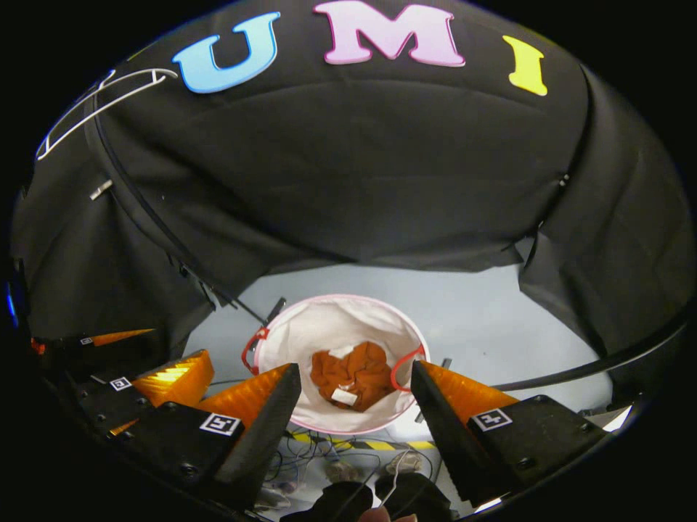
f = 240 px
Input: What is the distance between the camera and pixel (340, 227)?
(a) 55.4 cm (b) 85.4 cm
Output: (b) 85.4 cm
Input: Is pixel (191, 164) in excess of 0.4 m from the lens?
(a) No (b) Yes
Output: (b) Yes
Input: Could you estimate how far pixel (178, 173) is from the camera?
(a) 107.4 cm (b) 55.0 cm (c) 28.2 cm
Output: (b) 55.0 cm
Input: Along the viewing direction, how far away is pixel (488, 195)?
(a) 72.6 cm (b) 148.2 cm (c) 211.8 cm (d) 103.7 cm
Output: (a) 72.6 cm
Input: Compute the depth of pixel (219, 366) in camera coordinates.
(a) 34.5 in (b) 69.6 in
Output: (a) 34.5 in
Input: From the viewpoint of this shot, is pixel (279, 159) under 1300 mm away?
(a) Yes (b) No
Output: (a) Yes
